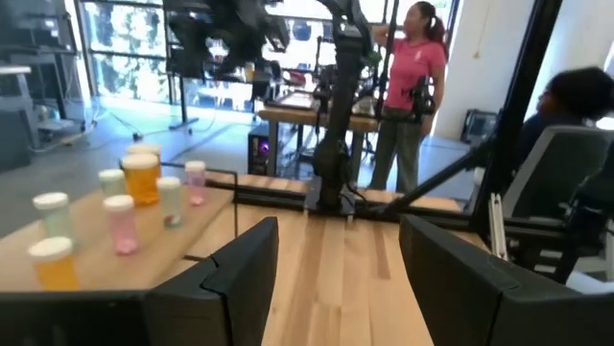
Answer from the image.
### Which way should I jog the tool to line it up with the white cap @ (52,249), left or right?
Left, no doubt.

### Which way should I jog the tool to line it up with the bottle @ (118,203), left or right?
Left, no doubt.

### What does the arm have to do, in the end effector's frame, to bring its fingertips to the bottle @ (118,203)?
It's 209 millimeters to the left, 80 millimeters down and 193 millimeters forward in the gripper's frame.

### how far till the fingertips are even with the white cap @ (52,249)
The white cap @ (52,249): 112 millimeters.

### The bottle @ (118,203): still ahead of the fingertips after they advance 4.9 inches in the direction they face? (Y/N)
Y

